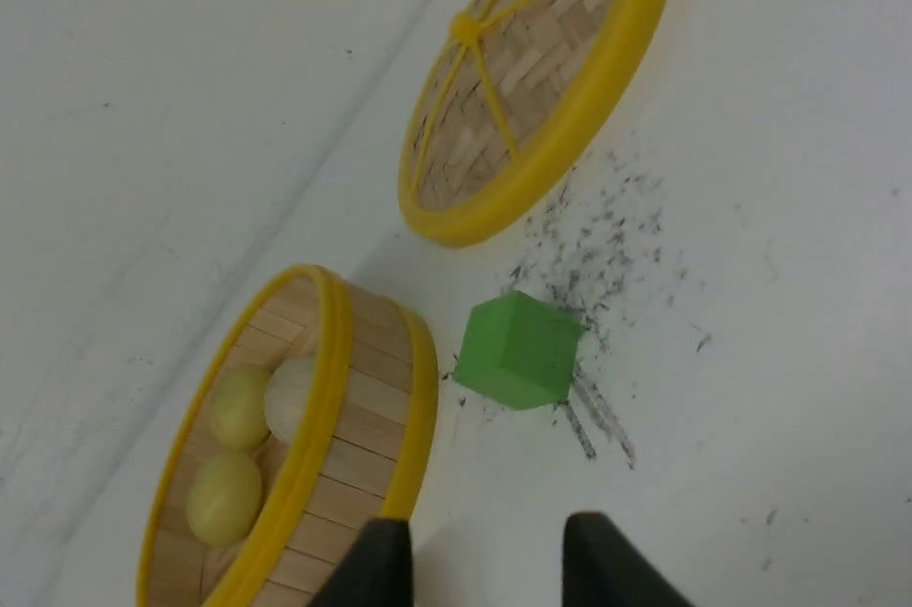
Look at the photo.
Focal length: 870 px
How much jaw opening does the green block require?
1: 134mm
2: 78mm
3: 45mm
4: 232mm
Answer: 3: 45mm
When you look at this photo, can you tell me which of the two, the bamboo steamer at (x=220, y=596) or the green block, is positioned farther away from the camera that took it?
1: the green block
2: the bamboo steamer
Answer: 2: the bamboo steamer
